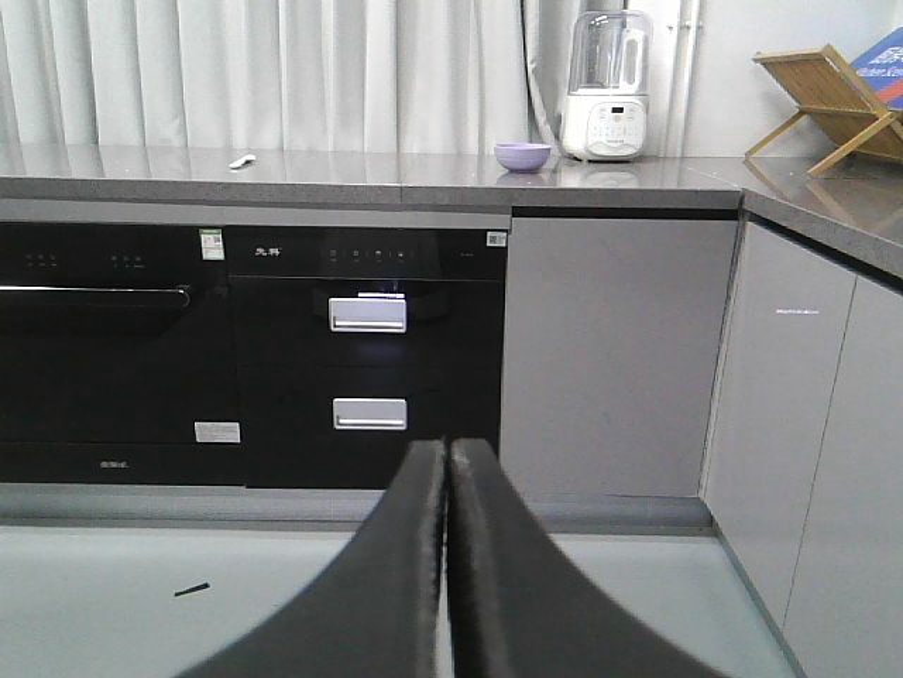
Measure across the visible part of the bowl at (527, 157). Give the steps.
Real size ~ 11.3 cm
Endpoints: (497, 157), (548, 157)
Apparent size = 548 - 497 = 51 px
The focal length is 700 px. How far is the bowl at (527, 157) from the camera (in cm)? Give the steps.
Depth = focal length * real size / apparent size = 700 * 11.3 / 51 = 155.1 cm
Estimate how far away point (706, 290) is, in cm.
147.9
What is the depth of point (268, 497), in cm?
166.9
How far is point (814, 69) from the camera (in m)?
1.582
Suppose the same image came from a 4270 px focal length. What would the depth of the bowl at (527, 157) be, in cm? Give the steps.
Depth = focal length * real size / apparent size = 4270 * 11.3 / 51 = 946.1 cm
